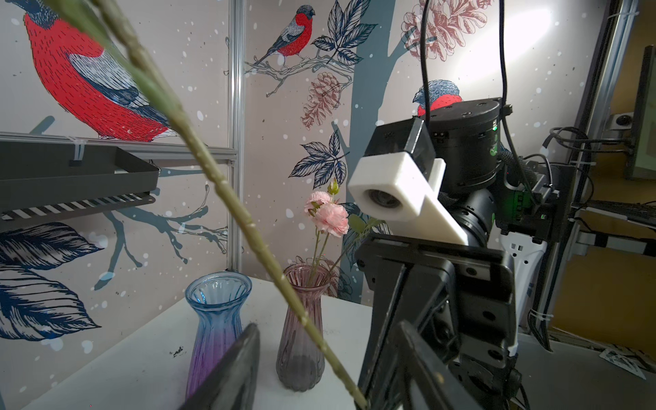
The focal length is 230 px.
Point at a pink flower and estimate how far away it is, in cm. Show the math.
Location: (331, 215)
Edge pixels: (316, 212), (348, 224)
Span in the image = sqrt((348 - 316)^2 + (224 - 212)^2) = 34 px
True span ≈ 7.0 cm
Depth = focal length * true span / span in the image = 230 * 7.0 / 34 = 47.4 cm
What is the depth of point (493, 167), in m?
0.189
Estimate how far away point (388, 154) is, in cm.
11.7
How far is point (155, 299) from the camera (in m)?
0.633
